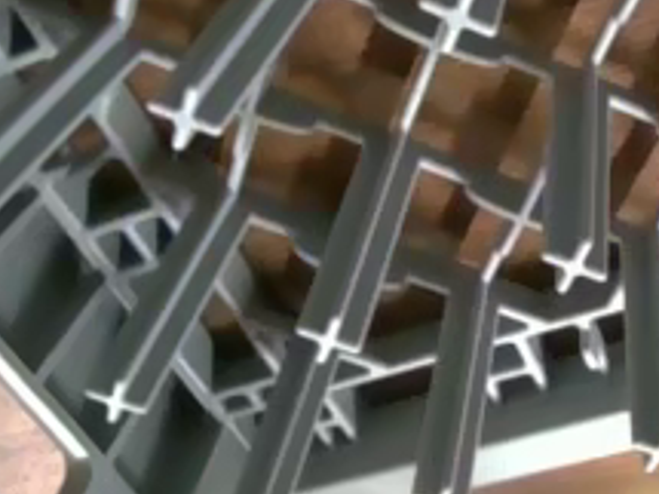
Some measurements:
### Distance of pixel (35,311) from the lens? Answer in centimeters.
29.5 cm

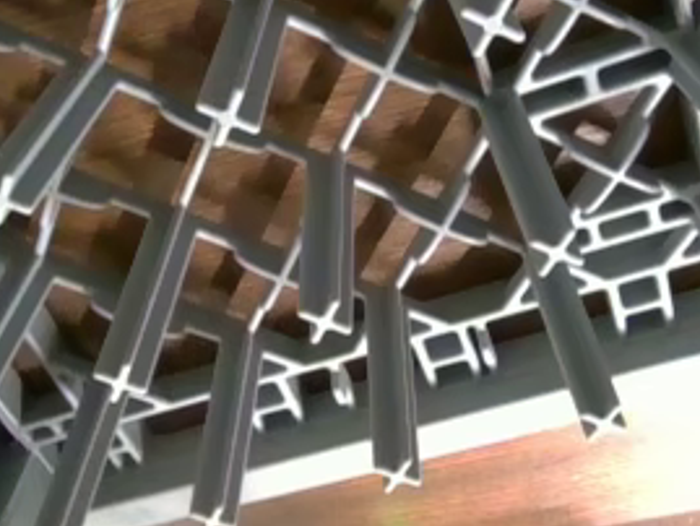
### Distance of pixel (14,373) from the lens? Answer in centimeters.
32.0 cm

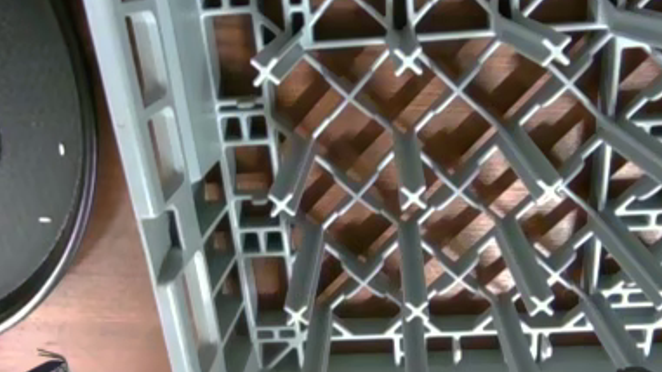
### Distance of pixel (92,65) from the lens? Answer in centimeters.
30.4 cm

